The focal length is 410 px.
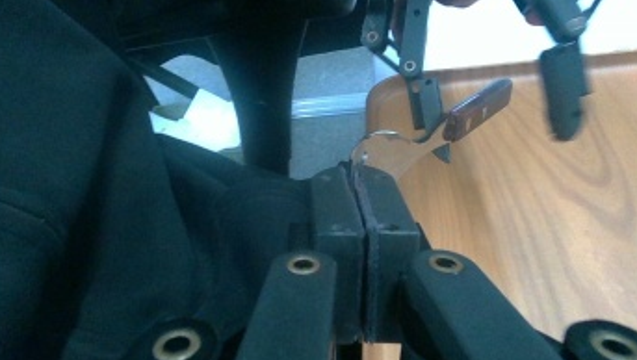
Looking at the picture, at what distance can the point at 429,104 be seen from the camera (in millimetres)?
182

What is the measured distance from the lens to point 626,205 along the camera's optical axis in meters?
0.231

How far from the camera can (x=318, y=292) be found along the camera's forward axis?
65 mm

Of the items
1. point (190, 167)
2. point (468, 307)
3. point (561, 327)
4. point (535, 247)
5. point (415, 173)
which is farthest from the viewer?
point (190, 167)

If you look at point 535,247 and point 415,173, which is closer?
point 535,247

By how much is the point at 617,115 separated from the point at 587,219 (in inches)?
3.84

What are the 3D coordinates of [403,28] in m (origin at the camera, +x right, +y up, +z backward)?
(0.039, 0.069, -0.185)

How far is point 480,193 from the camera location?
10.06 inches

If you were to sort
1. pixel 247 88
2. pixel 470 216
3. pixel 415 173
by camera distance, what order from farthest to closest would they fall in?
pixel 247 88
pixel 415 173
pixel 470 216

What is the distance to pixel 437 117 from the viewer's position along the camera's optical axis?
0.184m

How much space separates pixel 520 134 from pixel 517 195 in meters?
0.056

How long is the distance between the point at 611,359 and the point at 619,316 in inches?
7.04

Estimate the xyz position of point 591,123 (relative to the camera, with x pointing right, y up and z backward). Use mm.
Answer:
(187, 39, -276)

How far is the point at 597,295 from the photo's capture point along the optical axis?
20.1 cm

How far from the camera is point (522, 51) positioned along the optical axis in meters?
0.351

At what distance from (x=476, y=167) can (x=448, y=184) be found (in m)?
0.023

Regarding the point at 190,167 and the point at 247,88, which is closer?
the point at 190,167

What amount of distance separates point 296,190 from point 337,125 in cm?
161.4

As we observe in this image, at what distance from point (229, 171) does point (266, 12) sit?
0.644 ft

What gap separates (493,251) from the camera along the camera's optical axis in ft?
0.748

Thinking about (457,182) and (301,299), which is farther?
(457,182)

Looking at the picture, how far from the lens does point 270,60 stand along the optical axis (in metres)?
0.474

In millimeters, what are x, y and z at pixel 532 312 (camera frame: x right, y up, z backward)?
(107, -66, -202)
